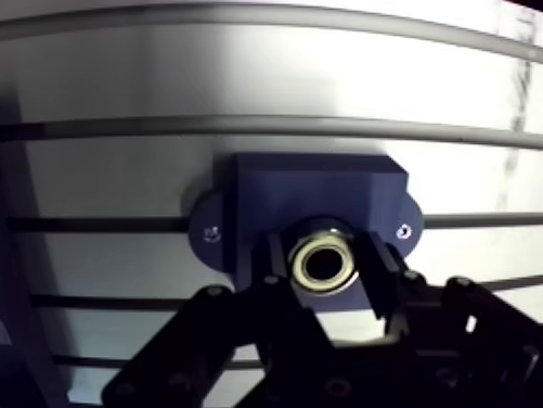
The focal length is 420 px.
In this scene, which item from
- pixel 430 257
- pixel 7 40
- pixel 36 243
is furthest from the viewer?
pixel 430 257

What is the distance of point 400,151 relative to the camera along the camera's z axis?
198 mm

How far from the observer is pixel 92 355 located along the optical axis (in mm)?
231

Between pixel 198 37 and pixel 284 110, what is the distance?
4.9cm

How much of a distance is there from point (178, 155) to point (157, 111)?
0.023m

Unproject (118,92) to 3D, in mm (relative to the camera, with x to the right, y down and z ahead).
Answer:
(-67, -49, 170)

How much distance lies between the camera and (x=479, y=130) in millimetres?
203

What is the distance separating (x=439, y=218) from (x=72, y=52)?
0.207 meters

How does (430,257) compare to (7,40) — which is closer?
(7,40)

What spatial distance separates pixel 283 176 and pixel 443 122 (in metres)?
0.090

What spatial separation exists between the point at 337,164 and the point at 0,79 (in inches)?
6.36

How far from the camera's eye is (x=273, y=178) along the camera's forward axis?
0.555ft

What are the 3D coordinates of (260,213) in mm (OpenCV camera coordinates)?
(-5, 4, 175)

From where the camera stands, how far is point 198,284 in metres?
0.216

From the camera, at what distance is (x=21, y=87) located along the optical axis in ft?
0.528

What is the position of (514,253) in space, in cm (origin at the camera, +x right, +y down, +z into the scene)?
(15.9, 3.2, 23.7)

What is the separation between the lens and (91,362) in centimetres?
23.7

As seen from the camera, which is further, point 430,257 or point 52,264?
point 430,257

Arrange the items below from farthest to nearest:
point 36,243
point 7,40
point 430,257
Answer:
1. point 430,257
2. point 36,243
3. point 7,40

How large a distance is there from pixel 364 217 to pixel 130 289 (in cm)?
12.8

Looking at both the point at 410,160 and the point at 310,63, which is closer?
the point at 310,63

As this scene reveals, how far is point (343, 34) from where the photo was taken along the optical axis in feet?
0.560

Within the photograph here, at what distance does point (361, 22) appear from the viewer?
0.174 metres
